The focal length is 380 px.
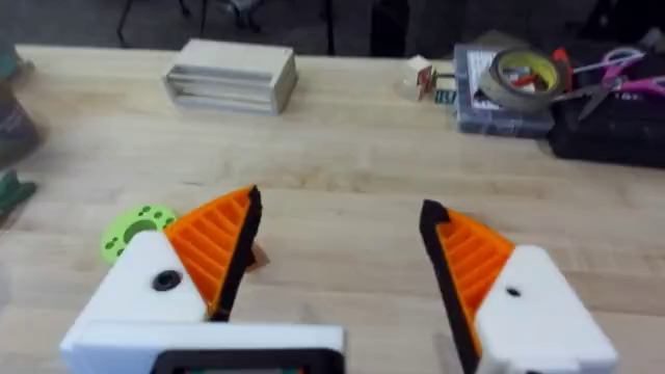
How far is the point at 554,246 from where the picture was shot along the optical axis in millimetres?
445

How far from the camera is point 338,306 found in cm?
40.6

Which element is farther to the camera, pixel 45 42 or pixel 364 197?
pixel 45 42

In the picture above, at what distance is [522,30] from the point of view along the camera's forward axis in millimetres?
2356

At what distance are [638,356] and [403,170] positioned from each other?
0.314m

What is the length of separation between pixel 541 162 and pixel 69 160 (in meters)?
0.671

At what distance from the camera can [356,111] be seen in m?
0.602

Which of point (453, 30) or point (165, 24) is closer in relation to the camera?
point (453, 30)

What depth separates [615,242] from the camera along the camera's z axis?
0.446m

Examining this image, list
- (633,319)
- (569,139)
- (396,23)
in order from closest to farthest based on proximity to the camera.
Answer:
1. (633,319)
2. (569,139)
3. (396,23)

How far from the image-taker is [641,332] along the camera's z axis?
1.256ft

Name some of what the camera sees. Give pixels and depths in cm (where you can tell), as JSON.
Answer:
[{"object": "wooden table", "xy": [343, 178], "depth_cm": 51.6}, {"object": "lime-green disc", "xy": [132, 229]}]

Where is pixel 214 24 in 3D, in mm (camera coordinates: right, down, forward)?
(-805, -1031, 2496)

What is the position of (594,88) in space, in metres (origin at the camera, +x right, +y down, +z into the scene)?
(0.350, -0.126, 0.515)

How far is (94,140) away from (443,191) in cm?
51.7

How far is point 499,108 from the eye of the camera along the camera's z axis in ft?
1.792

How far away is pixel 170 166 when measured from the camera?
535 millimetres

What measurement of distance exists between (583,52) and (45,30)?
3.202m
